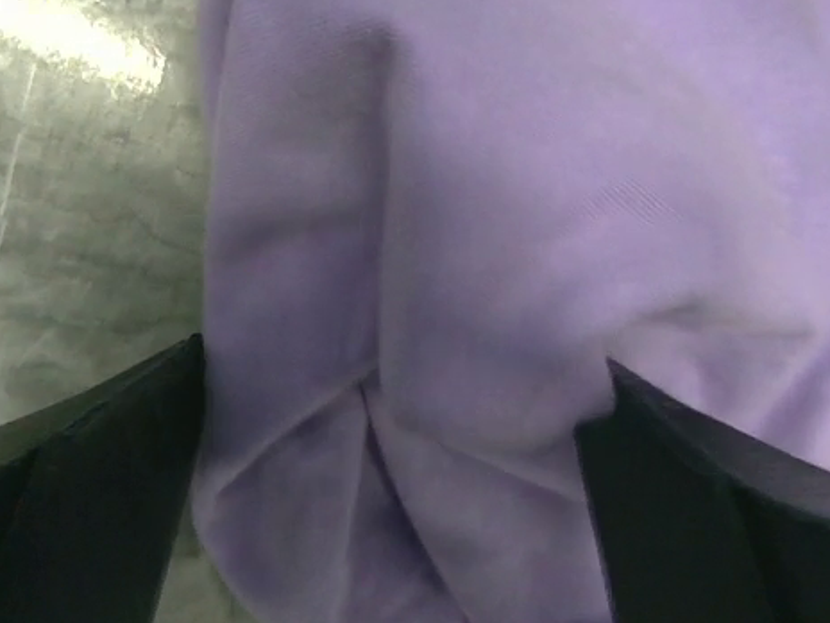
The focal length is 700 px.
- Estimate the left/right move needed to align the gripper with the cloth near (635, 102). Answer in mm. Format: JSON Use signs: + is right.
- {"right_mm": 48}
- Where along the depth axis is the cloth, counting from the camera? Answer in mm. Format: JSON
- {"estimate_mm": 136}
